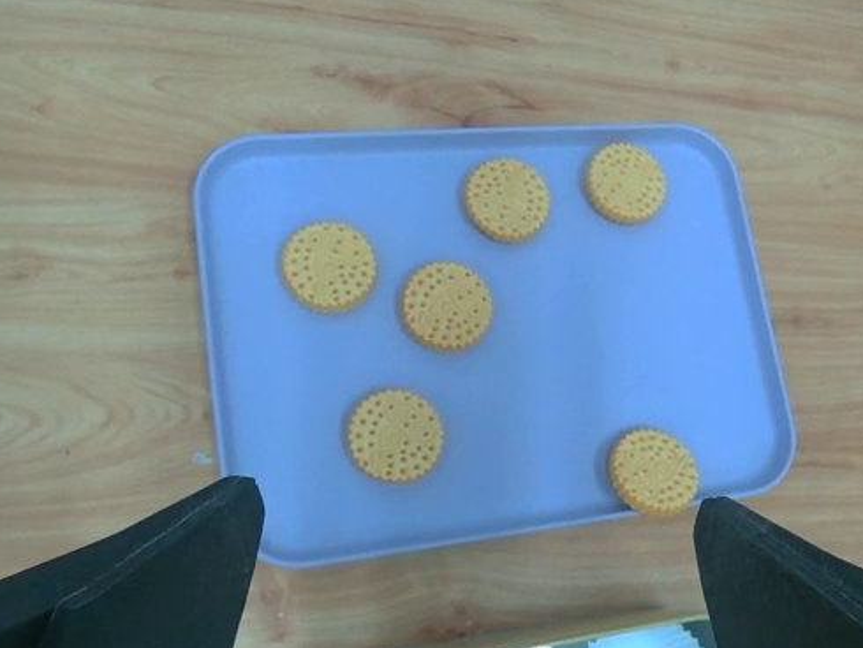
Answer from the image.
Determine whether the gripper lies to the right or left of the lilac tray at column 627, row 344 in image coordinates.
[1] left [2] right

[1]

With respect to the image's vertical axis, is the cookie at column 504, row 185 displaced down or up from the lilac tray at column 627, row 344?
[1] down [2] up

[2]

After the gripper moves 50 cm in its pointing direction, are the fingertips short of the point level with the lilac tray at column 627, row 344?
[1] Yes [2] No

[2]

